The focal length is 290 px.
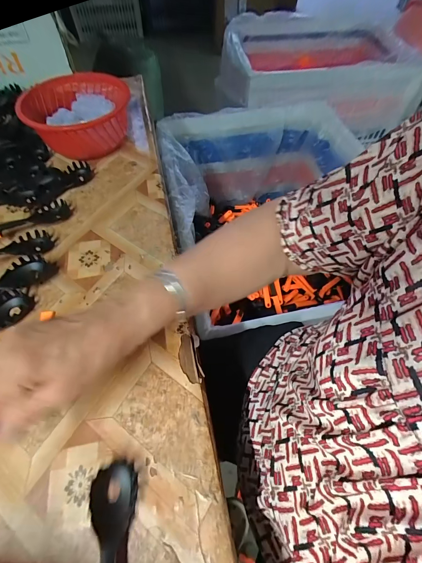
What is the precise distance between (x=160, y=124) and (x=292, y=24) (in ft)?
6.017

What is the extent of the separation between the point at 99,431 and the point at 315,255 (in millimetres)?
281

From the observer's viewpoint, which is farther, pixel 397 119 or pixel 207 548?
pixel 397 119

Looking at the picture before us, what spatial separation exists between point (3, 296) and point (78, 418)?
0.180 metres

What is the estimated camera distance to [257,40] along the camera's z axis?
2.065m

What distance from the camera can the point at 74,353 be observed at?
221mm

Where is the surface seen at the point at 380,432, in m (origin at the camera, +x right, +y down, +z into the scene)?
(0.107, 0.095, 0.180)

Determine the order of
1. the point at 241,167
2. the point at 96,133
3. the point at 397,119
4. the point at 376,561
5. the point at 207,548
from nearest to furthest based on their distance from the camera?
the point at 376,561 → the point at 207,548 → the point at 96,133 → the point at 241,167 → the point at 397,119

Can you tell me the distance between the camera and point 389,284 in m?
0.209

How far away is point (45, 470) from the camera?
265mm

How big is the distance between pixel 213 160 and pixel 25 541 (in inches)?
47.22

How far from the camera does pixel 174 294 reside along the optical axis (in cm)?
27.2

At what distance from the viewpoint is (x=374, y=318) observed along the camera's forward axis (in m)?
0.212

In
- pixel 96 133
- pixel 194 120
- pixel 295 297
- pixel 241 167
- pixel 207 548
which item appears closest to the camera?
pixel 207 548

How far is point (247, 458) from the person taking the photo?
356 mm

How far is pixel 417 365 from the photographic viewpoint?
172 mm

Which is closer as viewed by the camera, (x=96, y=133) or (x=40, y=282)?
(x=40, y=282)

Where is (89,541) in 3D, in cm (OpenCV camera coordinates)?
(-9.9, 21.3, 23.5)

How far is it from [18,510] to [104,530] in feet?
0.287

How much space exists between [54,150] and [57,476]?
49.0 centimetres

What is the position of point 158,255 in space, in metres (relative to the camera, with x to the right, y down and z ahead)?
(-0.073, -0.036, 0.400)

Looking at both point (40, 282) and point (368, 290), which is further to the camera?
point (40, 282)

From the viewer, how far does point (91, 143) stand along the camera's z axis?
1.569 ft
